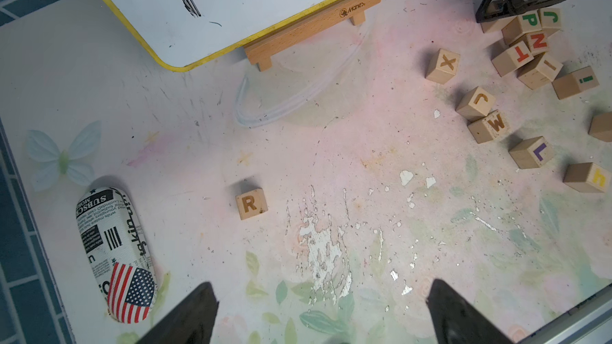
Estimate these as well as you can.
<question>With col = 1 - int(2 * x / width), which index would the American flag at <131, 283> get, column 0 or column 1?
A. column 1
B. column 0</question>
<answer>A</answer>
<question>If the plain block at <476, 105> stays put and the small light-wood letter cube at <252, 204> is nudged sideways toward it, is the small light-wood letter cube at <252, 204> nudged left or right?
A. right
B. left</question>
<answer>A</answer>
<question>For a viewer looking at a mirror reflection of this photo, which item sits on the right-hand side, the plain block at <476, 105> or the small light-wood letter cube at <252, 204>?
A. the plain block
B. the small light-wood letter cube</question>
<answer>B</answer>
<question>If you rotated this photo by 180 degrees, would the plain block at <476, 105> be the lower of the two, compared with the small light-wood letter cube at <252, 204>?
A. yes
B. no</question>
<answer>A</answer>
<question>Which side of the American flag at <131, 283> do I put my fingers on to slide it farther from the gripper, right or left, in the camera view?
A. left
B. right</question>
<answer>B</answer>
